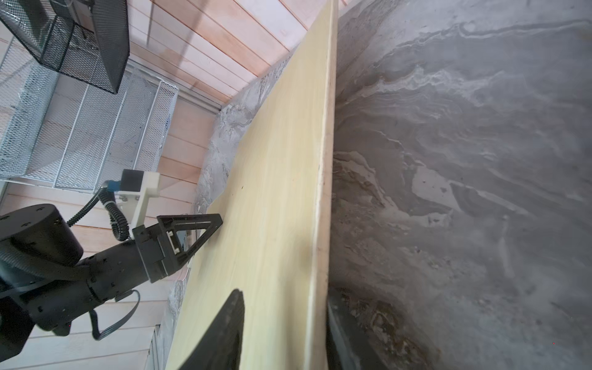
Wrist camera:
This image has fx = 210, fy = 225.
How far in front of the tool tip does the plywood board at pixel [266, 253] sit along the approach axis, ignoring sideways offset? 1.7 in
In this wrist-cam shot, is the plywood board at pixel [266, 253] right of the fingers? No
